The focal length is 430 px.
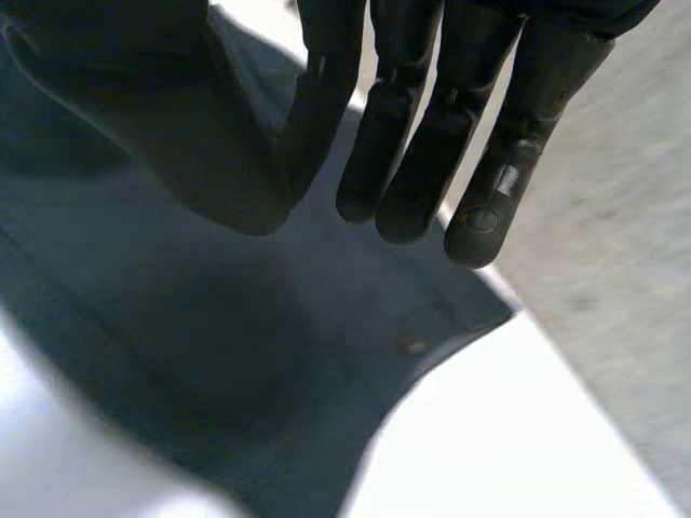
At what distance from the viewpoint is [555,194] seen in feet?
1.978

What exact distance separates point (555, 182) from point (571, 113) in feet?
0.315

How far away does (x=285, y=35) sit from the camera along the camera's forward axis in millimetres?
705

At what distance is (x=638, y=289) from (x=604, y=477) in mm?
240

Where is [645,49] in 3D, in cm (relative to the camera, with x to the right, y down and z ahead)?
(38.4, -26.1, 53.3)

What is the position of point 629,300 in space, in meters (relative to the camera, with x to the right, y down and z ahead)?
(0.379, 0.059, 0.554)

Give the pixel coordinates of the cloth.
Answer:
(215, 356)

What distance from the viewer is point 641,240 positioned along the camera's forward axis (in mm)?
545

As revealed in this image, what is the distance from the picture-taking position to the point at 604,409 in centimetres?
57.5

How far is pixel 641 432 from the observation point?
1.809 feet

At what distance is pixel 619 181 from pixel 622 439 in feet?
1.122

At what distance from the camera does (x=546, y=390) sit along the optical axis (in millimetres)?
493

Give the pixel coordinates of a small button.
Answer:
[408, 345]

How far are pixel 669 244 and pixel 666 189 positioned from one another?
6.9 centimetres

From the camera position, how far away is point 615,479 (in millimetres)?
473

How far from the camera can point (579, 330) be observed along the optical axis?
23.23 inches
